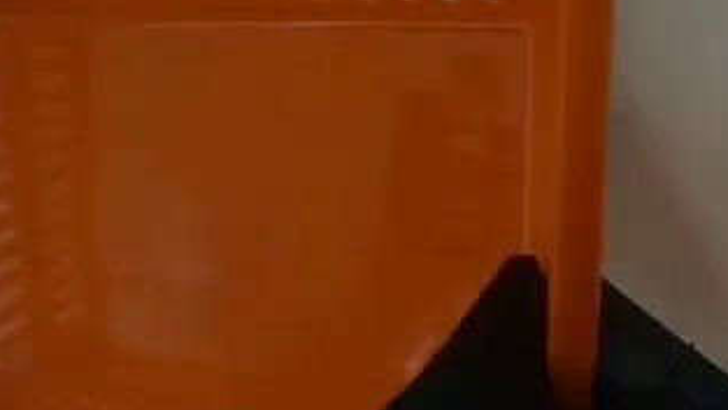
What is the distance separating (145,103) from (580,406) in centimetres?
15.4

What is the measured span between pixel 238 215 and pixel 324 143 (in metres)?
0.030

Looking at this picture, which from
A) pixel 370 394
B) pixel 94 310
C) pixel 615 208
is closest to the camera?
pixel 370 394

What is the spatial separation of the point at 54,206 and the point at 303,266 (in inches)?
2.68

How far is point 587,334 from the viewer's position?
7.4cm

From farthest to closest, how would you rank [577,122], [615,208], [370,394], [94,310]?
[615,208] > [94,310] > [370,394] > [577,122]

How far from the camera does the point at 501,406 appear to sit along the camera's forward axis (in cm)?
6.4

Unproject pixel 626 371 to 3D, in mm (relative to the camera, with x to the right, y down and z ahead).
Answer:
(25, 16, 69)

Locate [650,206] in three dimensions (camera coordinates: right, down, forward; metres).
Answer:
(0.092, 0.001, 0.231)

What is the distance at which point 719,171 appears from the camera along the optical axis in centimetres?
21.8

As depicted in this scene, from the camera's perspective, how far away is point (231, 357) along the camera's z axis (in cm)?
20.2

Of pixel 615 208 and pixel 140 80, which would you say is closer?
pixel 140 80

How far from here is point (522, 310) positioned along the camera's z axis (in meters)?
0.084

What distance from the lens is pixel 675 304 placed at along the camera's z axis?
0.228 metres

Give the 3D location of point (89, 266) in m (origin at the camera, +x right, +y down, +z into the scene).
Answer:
(-0.070, 0.016, 0.211)

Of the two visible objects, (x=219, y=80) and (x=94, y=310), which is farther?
(x=94, y=310)

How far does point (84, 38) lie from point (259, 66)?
1.82 inches

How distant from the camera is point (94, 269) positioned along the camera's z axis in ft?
0.690

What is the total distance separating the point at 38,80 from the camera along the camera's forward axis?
0.203 metres

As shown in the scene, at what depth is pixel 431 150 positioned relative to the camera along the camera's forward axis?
0.178 m

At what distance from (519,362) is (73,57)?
0.165 meters

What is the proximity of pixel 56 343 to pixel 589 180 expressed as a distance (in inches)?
7.07

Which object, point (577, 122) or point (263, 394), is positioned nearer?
point (577, 122)
